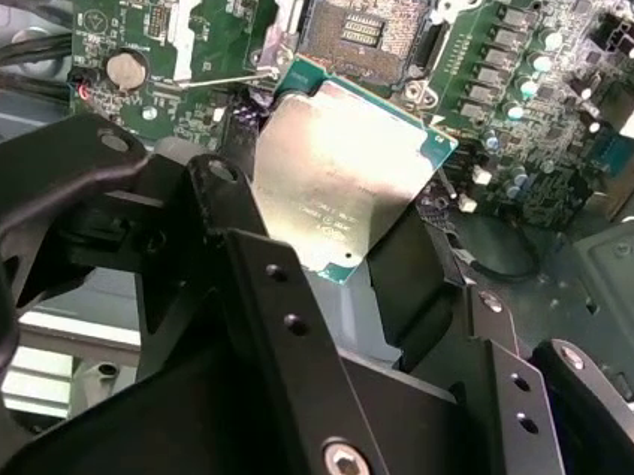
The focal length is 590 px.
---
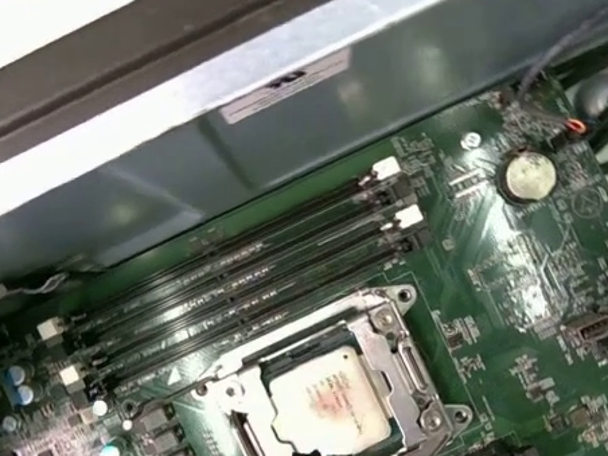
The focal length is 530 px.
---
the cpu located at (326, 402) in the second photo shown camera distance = 21.1 cm.
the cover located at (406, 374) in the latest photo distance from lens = 21.3 cm.
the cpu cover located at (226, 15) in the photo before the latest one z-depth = 28.9 cm.
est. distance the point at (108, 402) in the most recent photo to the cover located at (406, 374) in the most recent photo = 12.5 cm.
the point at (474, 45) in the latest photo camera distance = 16.0 cm.
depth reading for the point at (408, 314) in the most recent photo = 22.1 cm.
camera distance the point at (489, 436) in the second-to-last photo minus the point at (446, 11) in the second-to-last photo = -20.2 cm.
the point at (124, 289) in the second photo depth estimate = 22.0 cm.
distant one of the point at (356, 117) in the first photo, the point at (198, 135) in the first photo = The point at (198, 135) in the first photo.
